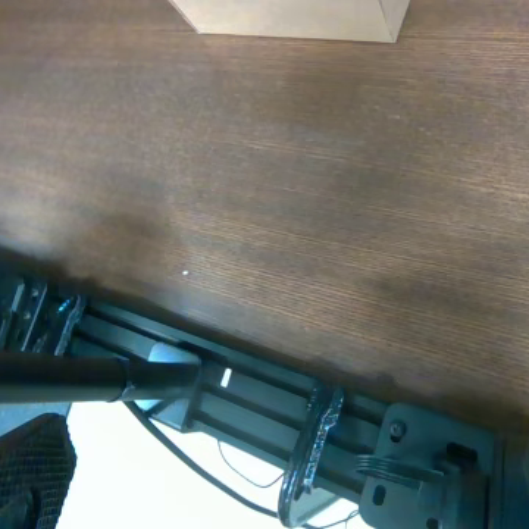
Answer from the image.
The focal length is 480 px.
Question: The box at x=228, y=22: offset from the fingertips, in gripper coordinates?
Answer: left by 0.064 meters, up by 0.089 meters, forward by 0.375 meters

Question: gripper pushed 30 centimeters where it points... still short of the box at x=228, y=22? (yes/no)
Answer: yes

